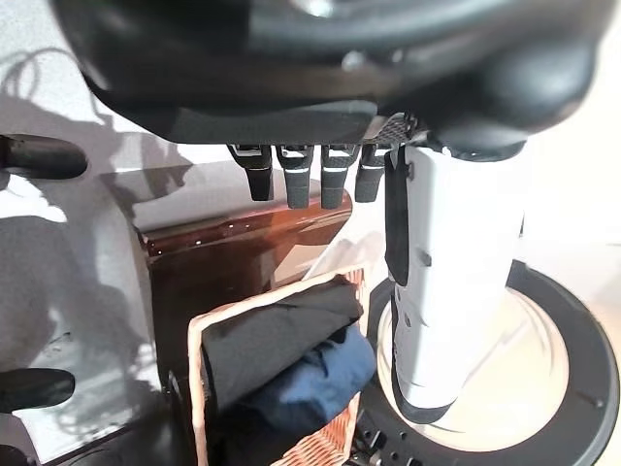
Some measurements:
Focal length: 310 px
what length is the blue garment
(in inches) Leave out the unit. -> 6.3
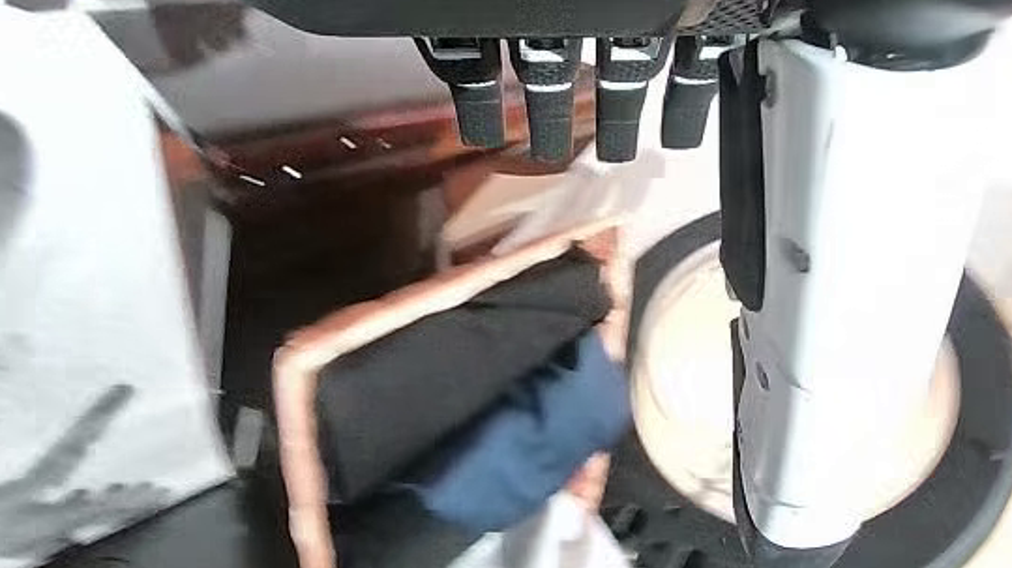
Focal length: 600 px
what length is the black garment at pixel (411, 387)
(in inches) Leave out the unit. -> 7.7
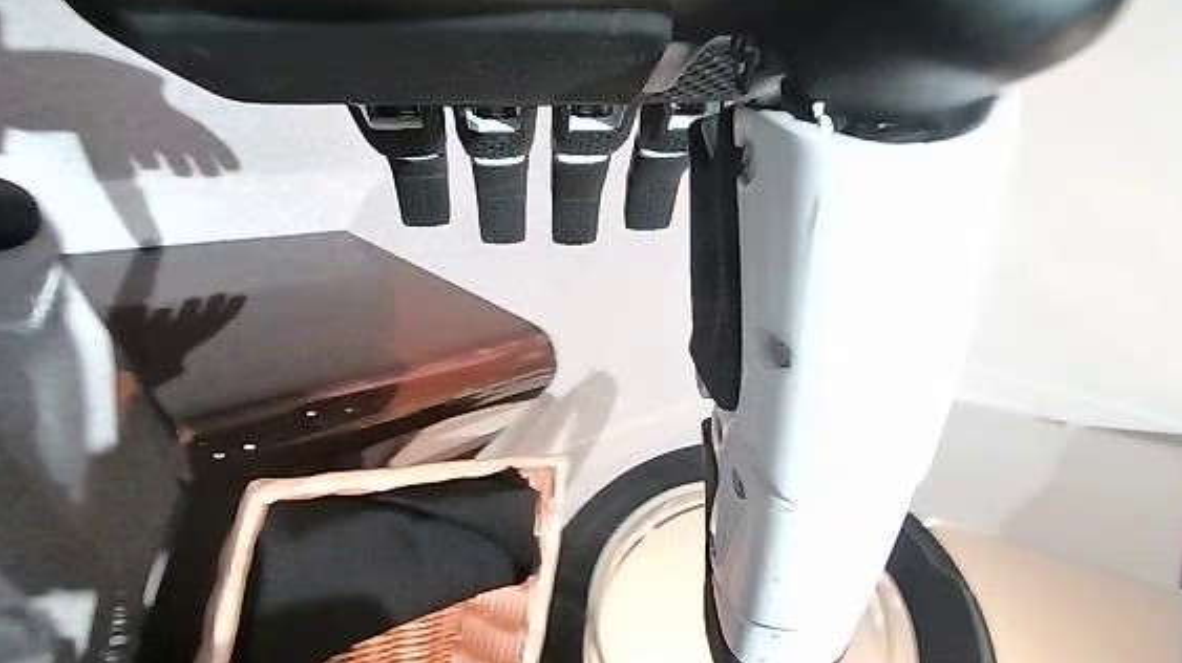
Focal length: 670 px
what length is the black cloth at pixel (349, 567)
(in inches) Leave out the unit. -> 7.4
